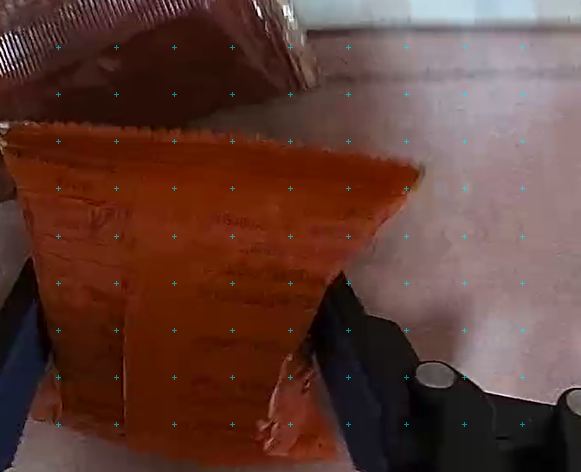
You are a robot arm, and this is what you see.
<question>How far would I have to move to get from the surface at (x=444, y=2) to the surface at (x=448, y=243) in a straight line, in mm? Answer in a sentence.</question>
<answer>A straight line from the surface at (x=444, y=2) to the surface at (x=448, y=243) would be 65 millimeters long.</answer>
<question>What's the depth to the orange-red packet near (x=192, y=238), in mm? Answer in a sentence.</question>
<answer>The camera's distance to the orange-red packet near (x=192, y=238) comes out to 84 millimeters.</answer>
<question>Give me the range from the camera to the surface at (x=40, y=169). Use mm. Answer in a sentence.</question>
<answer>Measured from the camera, the surface at (x=40, y=169) is 79 millimeters away.</answer>
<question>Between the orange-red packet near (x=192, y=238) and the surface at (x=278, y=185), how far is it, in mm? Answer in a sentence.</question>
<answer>Taking depth into account, the surface at (x=278, y=185) and the orange-red packet near (x=192, y=238) are 16 millimeters apart.</answer>
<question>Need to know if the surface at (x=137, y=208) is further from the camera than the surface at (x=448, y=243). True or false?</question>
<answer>false</answer>
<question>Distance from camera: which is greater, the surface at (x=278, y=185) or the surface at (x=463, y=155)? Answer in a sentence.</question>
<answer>Depth comparison of the surface at (x=278, y=185) and the surface at (x=463, y=155): the farther is the surface at (x=463, y=155).</answer>
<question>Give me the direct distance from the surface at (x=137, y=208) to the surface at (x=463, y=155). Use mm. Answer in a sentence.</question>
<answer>The real-world distance between the surface at (x=137, y=208) and the surface at (x=463, y=155) is approximately 93 millimeters.</answer>
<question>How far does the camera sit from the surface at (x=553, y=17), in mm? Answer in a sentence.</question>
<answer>Measured from the camera, the surface at (x=553, y=17) is 128 millimeters away.</answer>
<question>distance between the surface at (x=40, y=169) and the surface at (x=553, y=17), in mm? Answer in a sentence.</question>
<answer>distance from the surface at (x=40, y=169) to the surface at (x=553, y=17) is roughly 135 millimeters</answer>
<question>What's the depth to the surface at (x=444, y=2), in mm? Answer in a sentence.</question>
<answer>In this image, the depth of the surface at (x=444, y=2) is roughly 126 millimeters.</answer>
